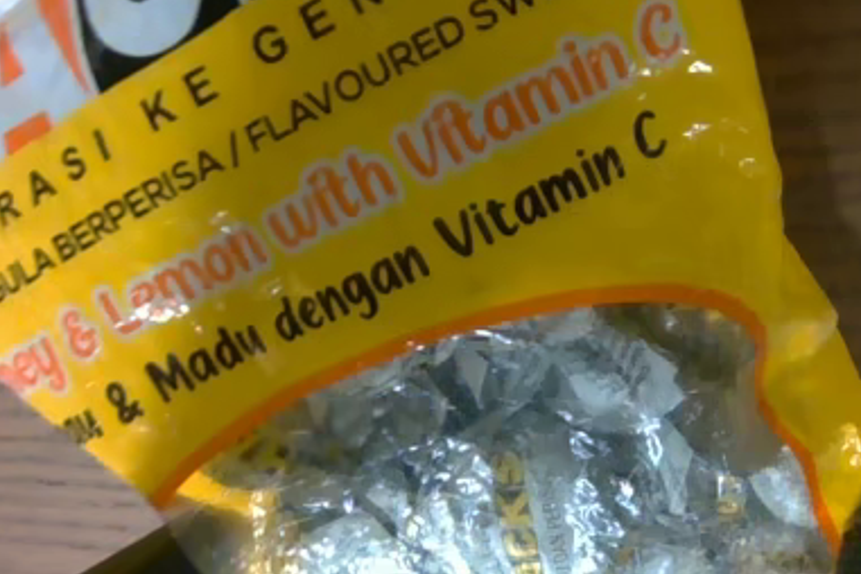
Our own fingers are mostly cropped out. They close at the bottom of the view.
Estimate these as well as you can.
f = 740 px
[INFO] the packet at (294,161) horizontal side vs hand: left
